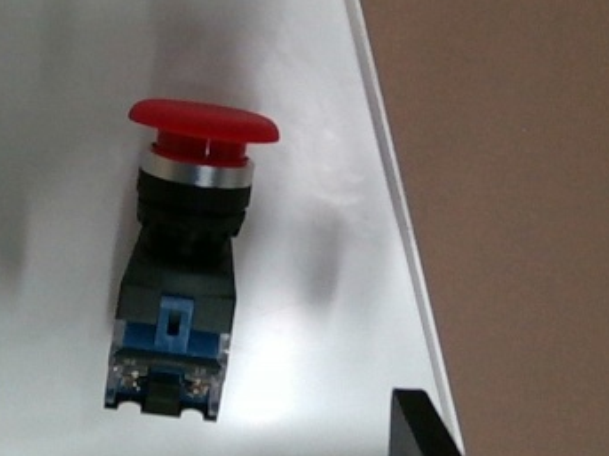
Q1. Please state the horizontal and vertical adjustment that aligns the gripper's axis with the button at (185, 259). Measure in metres. Digits only. Count right and up as positive.
A1. [-0.003, 0.030]

Q2. How far in front of the end effector tip, along its axis, is the button at (185, 259)? Measure in metres. Digits only.
A2. 0.020

